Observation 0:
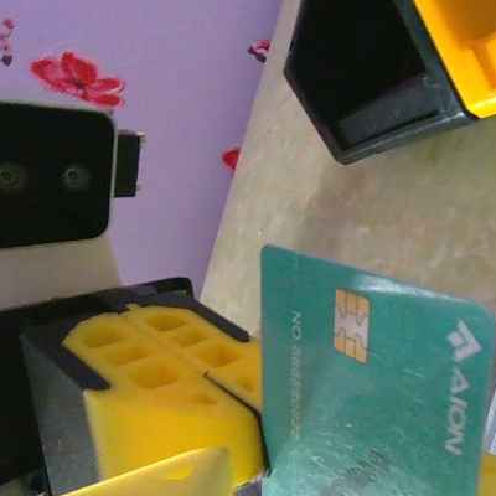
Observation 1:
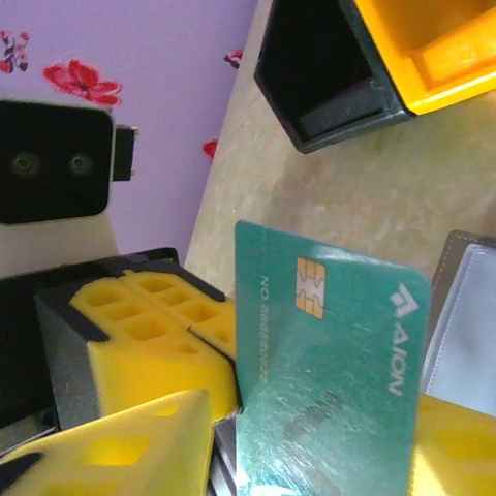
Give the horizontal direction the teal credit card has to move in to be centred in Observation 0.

left

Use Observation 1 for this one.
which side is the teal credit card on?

right

